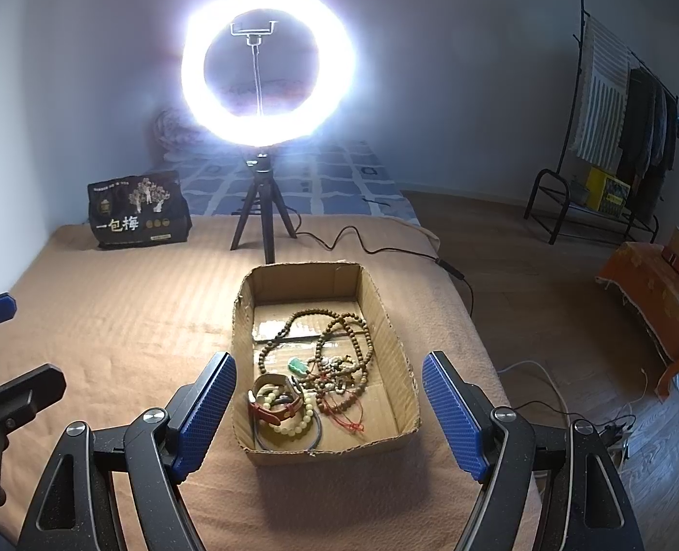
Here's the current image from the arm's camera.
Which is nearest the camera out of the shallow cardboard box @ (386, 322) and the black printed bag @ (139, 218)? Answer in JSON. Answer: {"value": "shallow cardboard box"}
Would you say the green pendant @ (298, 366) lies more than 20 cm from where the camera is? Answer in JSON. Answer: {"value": true}
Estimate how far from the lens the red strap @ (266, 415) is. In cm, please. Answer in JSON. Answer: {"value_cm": 26.7}
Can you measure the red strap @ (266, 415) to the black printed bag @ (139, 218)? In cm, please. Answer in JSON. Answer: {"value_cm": 49.4}
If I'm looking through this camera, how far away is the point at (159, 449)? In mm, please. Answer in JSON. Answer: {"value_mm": 59}
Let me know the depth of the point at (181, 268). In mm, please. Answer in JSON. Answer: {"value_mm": 493}
